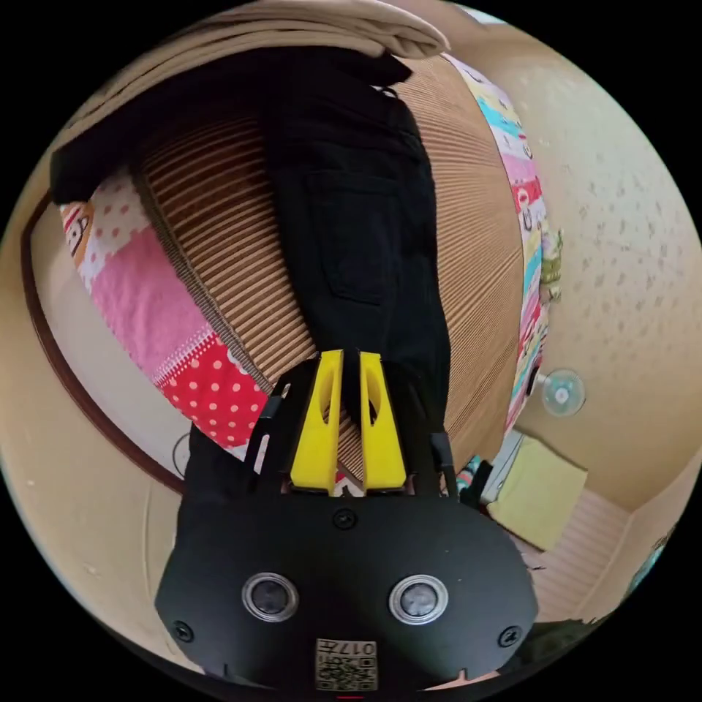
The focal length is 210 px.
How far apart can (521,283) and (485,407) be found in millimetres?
473

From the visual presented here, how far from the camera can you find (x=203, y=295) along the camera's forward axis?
0.502ft

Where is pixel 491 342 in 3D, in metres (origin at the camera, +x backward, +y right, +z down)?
(-0.505, 0.390, -0.045)

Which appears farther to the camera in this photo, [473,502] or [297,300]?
[473,502]

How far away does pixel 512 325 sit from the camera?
603mm

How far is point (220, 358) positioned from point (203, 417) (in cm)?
7.2

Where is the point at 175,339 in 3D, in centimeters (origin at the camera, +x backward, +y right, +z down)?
(-14.9, -16.6, -1.7)

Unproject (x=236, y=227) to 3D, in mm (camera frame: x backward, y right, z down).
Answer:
(-148, -107, -119)

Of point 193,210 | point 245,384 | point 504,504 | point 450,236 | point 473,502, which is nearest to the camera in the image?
point 193,210

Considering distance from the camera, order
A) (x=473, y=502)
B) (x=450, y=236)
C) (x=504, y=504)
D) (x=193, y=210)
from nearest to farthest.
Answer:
1. (x=193, y=210)
2. (x=450, y=236)
3. (x=473, y=502)
4. (x=504, y=504)

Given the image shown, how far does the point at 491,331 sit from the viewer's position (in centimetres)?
47.8

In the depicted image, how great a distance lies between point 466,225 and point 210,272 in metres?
0.409

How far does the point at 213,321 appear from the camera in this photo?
0.540ft

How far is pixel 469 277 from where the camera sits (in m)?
0.343

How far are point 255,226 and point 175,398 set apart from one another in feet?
0.626

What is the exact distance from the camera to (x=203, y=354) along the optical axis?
0.167 m

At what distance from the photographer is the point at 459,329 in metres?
0.367

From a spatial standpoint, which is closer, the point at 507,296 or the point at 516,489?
the point at 507,296

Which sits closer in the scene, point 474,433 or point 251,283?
point 251,283

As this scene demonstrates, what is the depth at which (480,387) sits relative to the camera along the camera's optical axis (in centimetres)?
54.6

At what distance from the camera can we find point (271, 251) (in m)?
0.173

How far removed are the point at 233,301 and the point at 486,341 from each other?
55.5cm
